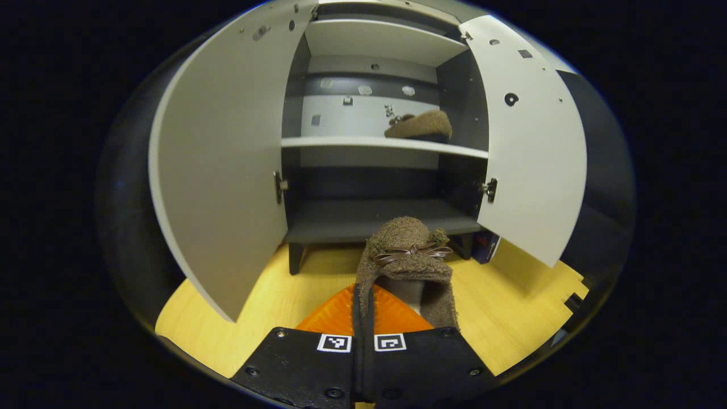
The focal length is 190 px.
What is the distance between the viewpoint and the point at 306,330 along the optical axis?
7.2cm

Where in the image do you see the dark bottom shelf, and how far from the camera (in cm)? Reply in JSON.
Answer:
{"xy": [352, 218], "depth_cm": 41.7}

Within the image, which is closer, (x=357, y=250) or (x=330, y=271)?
(x=330, y=271)

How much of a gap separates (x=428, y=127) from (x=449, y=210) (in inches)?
10.84

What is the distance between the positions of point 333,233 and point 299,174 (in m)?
0.252

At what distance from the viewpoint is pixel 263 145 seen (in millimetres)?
204

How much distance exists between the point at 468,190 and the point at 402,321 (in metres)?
0.451

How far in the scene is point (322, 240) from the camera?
32.9 centimetres

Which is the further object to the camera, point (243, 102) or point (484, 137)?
point (484, 137)

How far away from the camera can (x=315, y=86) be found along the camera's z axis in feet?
1.452

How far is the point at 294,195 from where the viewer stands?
424mm

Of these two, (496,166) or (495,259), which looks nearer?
(496,166)

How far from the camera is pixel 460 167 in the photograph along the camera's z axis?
454 millimetres

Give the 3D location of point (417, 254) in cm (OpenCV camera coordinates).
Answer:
(4.4, 4.3, 13.7)

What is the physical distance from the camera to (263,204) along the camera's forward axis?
220mm

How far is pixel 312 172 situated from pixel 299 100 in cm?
25.9

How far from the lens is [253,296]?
0.925 ft

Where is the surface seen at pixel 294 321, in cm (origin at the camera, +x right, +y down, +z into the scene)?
(-12.0, 22.7, 24.3)

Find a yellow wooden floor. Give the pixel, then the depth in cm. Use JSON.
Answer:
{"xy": [272, 295], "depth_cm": 29.6}
